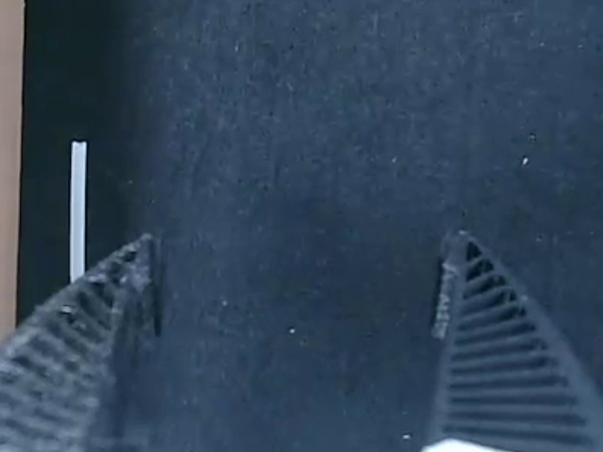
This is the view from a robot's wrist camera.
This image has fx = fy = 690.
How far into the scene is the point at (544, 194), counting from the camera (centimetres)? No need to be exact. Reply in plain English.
The distance between the lens and the point at (544, 194) is 19 centimetres.

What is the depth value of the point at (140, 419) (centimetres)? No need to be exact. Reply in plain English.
The depth of the point at (140, 419) is 17 centimetres.

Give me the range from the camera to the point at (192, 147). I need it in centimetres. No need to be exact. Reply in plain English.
The point at (192, 147) lies at roughly 18 centimetres from the camera.

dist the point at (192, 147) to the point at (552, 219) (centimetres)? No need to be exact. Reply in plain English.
The estimated distance from the point at (552, 219) to the point at (192, 147) is 10 centimetres.

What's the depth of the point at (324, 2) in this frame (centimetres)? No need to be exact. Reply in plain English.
Measured from the camera, the point at (324, 2) is 18 centimetres away.

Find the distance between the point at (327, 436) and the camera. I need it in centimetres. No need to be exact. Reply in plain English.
In camera coordinates, the point at (327, 436) has a depth of 18 centimetres.

